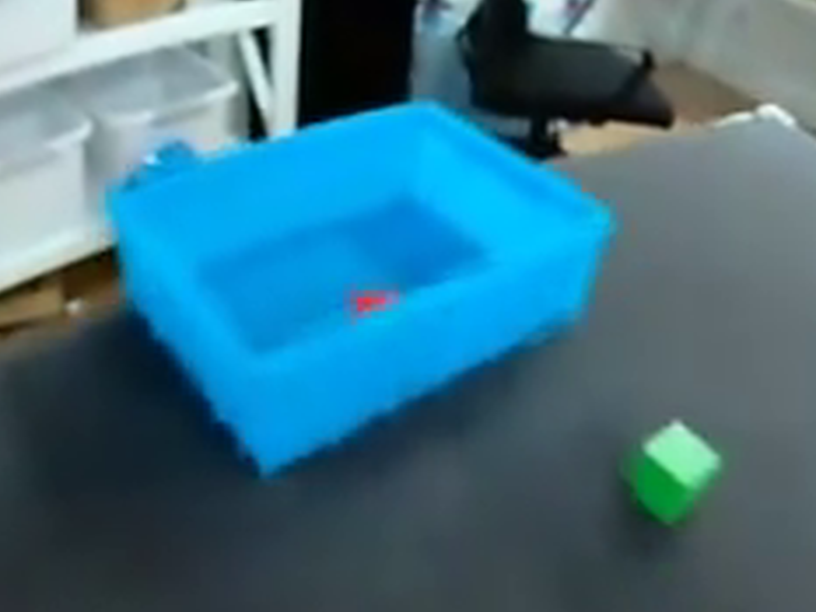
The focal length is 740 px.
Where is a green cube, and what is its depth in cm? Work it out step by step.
Position in the image: (677, 466)
Opposite edges: (642, 501), (702, 442)
Apparent size = sqrt((702 - 642)^2 + (501 - 442)^2) = 84 px
Real size ≈ 4.0 cm
Depth = focal length * real size / apparent size = 740 * 4.0 / 84 = 35.2 cm
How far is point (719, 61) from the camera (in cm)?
277.2
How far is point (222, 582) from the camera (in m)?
0.289
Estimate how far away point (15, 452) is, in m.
0.316
